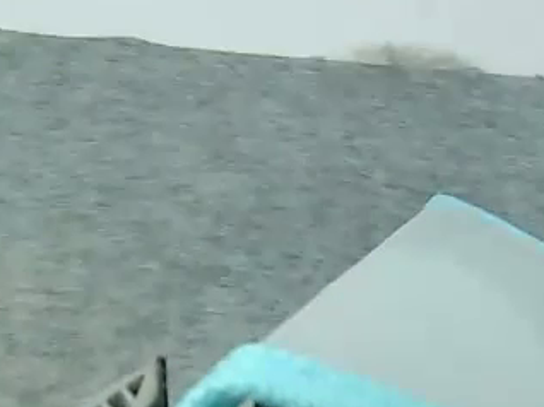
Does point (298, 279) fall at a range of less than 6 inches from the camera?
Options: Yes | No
No
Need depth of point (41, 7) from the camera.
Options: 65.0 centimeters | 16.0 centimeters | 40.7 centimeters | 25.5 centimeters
40.7 centimeters
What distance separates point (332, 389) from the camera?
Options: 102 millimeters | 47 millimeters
102 millimeters
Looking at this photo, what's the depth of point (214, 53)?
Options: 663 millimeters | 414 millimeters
414 millimeters
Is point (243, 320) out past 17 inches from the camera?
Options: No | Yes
No
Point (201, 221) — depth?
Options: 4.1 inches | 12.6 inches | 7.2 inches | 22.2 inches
12.6 inches
